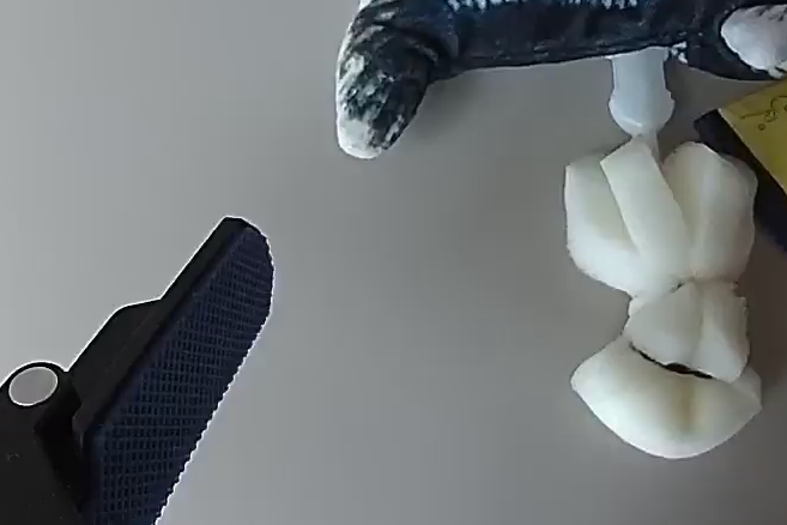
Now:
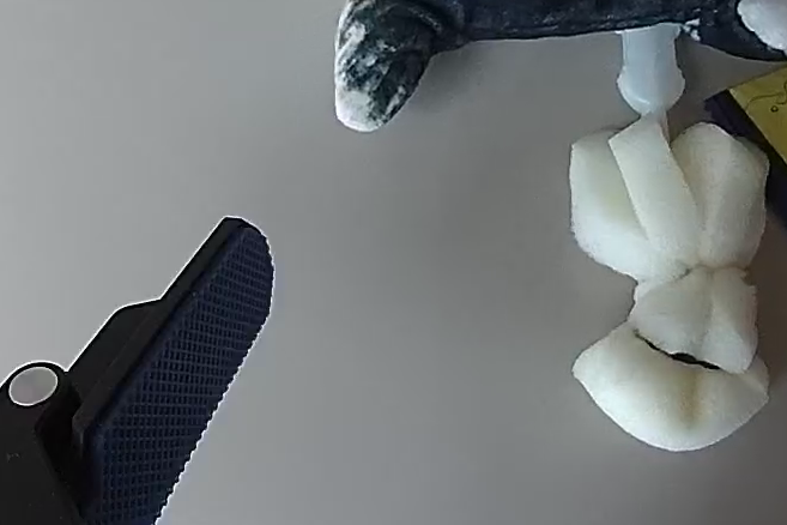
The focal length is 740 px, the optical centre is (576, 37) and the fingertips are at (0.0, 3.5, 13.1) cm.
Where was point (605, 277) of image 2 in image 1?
[600, 292]
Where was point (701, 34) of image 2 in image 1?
[688, 56]
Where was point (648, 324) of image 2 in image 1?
[642, 336]
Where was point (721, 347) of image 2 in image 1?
[713, 357]
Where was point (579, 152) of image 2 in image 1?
[572, 173]
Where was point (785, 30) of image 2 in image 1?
[766, 51]
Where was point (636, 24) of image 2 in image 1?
[625, 49]
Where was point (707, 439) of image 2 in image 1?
[701, 446]
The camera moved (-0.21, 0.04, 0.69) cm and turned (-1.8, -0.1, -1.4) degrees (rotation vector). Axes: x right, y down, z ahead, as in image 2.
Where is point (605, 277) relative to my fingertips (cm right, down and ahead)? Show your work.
Match in image 1: (600, 292)
Lens distortion: small
Corrected for the turn = (600, 292) rotated by (1.8, 0.1, 1.4) degrees = (595, 267)
Parallax in x = 595 - 605 = -10 px
Pixels from centre = 595 - 576 = 19 px
Depth = (focal length · move right - pixels from centre · move ahead) / parallax = (740 · (-0.21) - 19 · 0.69) / (-10) = (-155.4 - 13.11) / (-10) = -168.51 / (-10) = 16.9 cm
Right of the camera ≈ 0.7 cm
Down from the camera ≈ 5.7 cm
From the fingertips = (right, down, depth) - fingertips = (0.7, 5.7, 16.9) - (0.0, 3.5, 13.1) = (0.7, 2.2, 3.8) cm
Would closing now pinch that exact spot? no
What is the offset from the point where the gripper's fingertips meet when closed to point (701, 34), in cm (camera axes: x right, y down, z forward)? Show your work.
Match in image 1: (688, 56)
Lens distortion: small
Corrected for the turn = (688, 56) rotated by (1.8, 0.1, 1.4) degrees = (689, 35)
Parallax in x = 689 - 701 = -12 px
Pixels from centre = 689 - 576 = 113 px
Depth = (focal length · move right - pixels from centre · move ahead) / parallax = (740 · (-0.21) - 113 · 0.69) / (-12) = (-155.4 - 77.97) / (-12) = -233.37 / (-12) = 19.4 cm
Right of the camera = (x - centre x) · depth / focal length = (701 - 576) · 19.4 / 740 = 3.3 cm
Down from the camera = (y - centre y) · depth / focal length = (34 - 37) · 19.4 / 740 = -0.1 cm
From the fingertips = (right, down, depth) - fingertips = (3.3, -0.1, 19.4) - (0.0, 3.5, 13.1) = (3.3, -3.6, 6.3) cm
Would closing now pinch that exact spot? no
